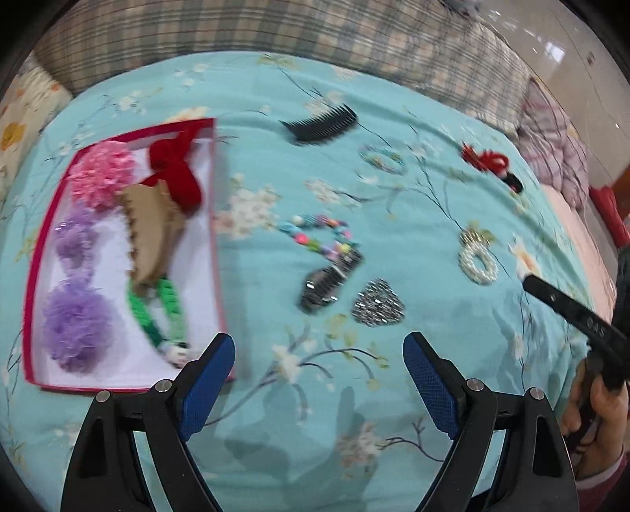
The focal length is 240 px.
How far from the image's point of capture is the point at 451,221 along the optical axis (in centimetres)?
28.6

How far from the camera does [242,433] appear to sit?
132mm

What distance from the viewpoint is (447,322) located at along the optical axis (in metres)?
0.21

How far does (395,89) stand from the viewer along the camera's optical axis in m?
0.40

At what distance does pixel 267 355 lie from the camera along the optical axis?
0.17 metres

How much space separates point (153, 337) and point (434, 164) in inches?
16.53

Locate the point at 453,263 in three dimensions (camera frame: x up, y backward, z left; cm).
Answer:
(0.7, -25.3, -15.7)

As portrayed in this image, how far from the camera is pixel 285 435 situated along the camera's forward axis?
0.14 meters

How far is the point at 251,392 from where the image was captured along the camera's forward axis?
149mm

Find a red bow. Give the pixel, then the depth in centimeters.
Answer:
(177,173), 20.7 centimeters

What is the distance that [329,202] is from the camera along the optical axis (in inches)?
10.39

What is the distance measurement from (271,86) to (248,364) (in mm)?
398

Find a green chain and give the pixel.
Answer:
(173, 311)

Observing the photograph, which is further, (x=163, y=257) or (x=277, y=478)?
(x=163, y=257)

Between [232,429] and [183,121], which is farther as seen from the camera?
[183,121]

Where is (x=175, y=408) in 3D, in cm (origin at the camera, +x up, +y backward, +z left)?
(-4.6, -6.1, 4.7)

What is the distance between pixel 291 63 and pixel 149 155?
0.31m

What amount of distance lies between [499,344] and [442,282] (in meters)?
0.11

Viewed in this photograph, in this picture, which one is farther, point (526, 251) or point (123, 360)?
point (526, 251)
